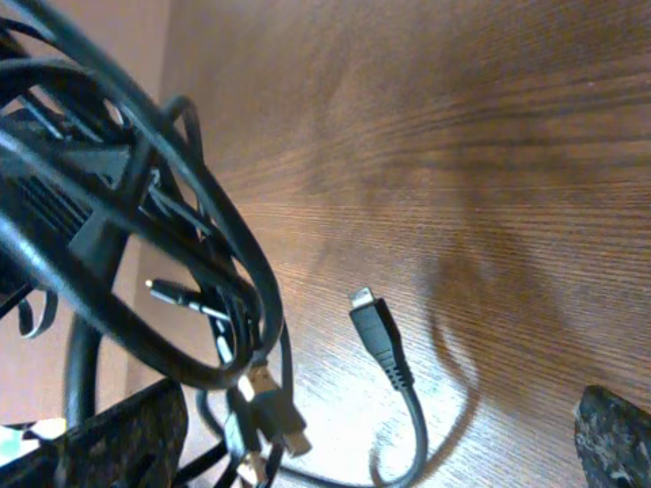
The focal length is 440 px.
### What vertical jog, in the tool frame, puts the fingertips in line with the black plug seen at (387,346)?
down: 47 mm

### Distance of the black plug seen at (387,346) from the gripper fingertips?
93 mm

